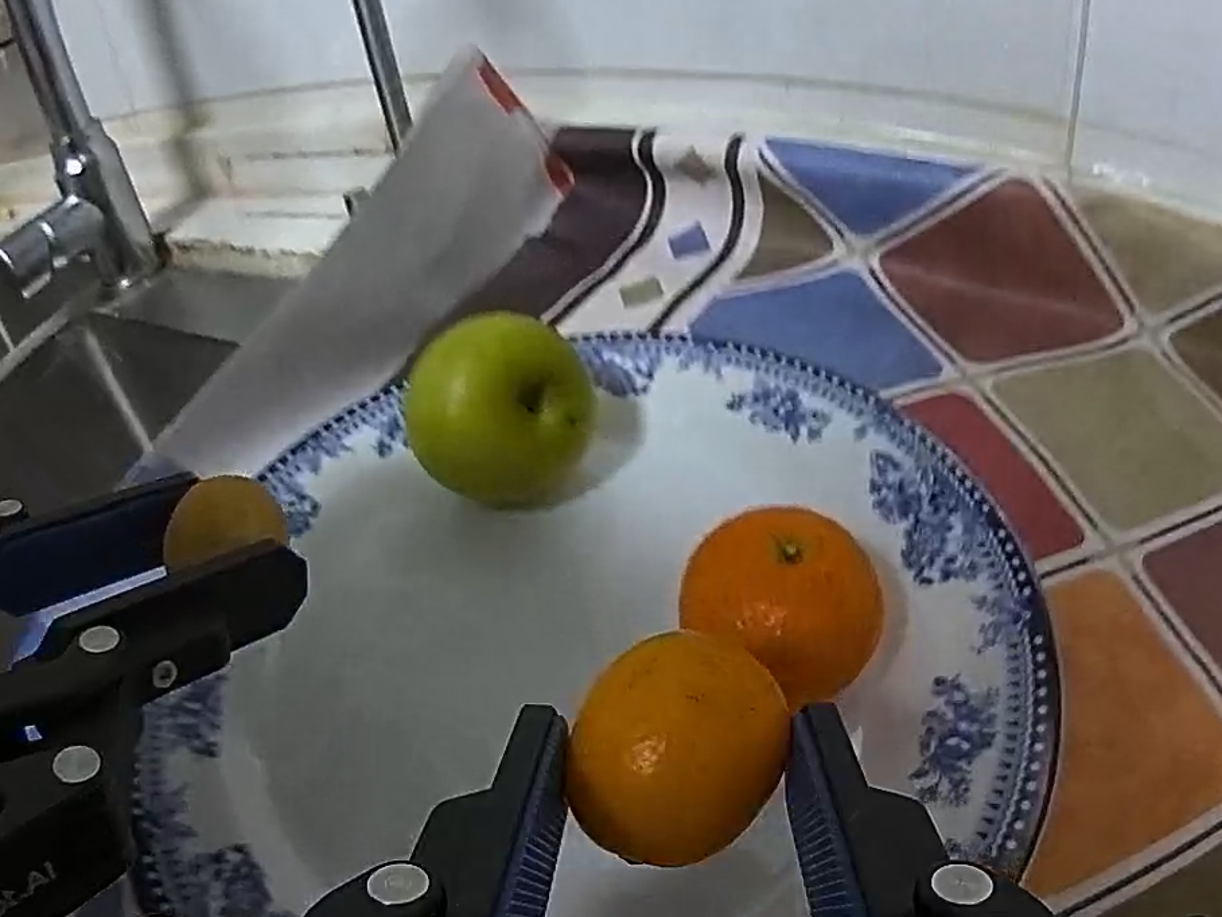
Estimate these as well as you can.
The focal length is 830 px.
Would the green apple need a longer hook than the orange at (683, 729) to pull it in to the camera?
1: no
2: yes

2

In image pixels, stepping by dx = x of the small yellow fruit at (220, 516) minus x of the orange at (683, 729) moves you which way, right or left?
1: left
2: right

1

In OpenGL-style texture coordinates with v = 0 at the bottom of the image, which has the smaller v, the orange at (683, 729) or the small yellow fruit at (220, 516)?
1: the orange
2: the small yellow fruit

1

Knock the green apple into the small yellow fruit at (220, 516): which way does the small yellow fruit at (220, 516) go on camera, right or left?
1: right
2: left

2

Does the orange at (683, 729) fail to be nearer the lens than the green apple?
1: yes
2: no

2

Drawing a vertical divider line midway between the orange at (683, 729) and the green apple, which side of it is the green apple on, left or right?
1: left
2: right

1

